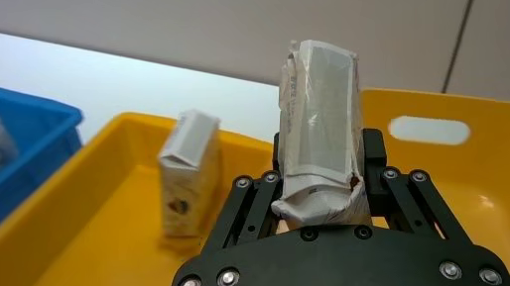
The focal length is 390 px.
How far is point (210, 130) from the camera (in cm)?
33.6
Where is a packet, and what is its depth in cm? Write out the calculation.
Pixel: (319, 118)
Endpoints: (312, 40), (321, 222)
Size in the image = √((321 − 312)² + (222 − 40)²) = 182 px
True size ≈ 6.2 cm
Distance from the camera = focal length × true size ÷ size in the image = 390 × 6.2 ÷ 182 = 13.3 cm
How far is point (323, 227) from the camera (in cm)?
12.0
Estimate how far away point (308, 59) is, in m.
0.14
